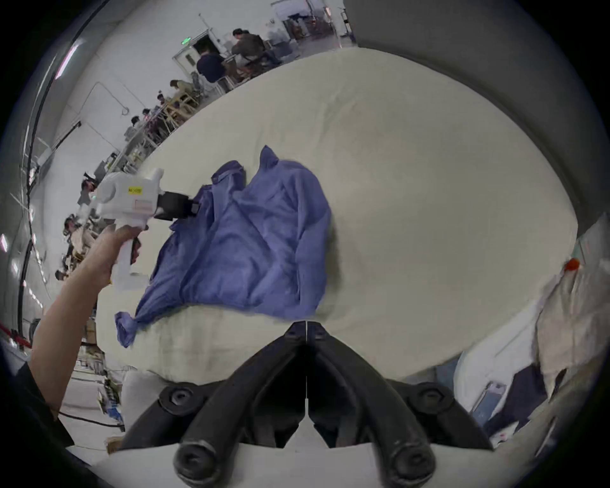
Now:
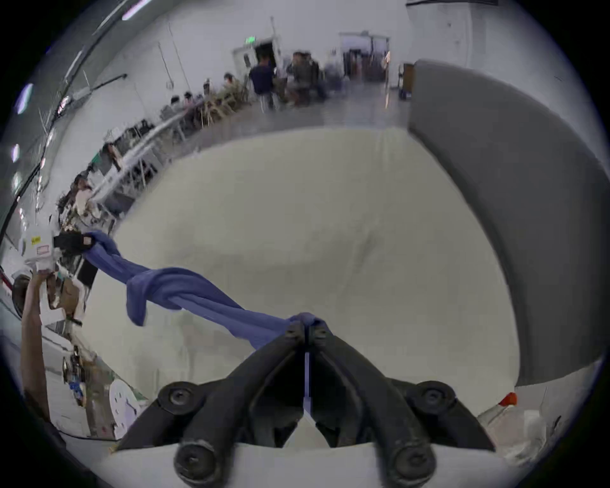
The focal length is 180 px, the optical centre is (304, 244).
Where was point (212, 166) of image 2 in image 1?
[180, 138]
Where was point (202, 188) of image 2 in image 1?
[174, 154]
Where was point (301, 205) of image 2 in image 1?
[264, 111]
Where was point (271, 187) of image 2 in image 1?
[234, 116]
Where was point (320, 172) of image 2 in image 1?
[279, 88]
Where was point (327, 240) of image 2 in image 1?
[295, 116]
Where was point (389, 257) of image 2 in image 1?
[368, 106]
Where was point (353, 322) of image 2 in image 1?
[350, 160]
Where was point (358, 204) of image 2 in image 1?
[321, 89]
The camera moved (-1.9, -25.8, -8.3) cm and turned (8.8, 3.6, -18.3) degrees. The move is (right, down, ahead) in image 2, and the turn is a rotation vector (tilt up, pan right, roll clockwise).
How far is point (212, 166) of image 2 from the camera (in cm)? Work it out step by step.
Same point in image 1: (180, 138)
Lens distortion: too large to triangulate
Depth by eye ~ 96.1 cm
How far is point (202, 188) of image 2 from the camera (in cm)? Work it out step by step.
Same point in image 1: (174, 154)
Lens distortion: too large to triangulate
Depth by eye ~ 81.5 cm
